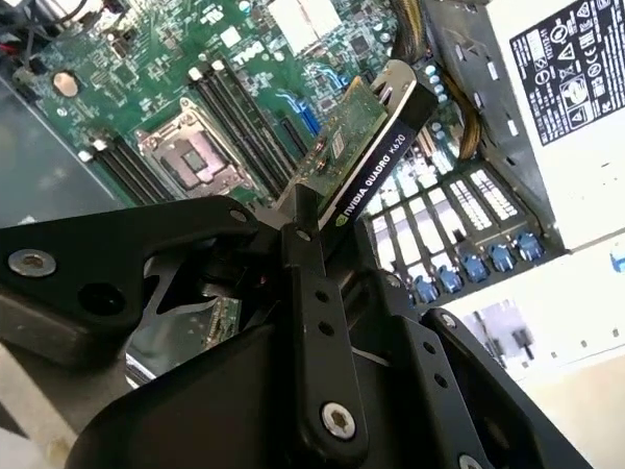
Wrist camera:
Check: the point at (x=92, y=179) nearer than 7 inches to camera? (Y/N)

N

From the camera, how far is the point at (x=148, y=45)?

13.3 inches

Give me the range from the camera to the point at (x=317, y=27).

12.9 inches

